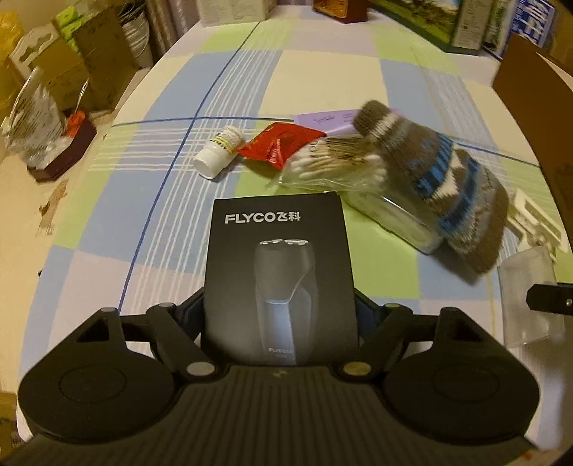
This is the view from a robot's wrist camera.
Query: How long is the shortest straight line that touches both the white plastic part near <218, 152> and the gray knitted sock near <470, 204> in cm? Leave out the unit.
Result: 10.1
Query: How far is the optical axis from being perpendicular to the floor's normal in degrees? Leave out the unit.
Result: 63
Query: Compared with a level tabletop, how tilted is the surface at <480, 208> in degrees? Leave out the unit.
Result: 16
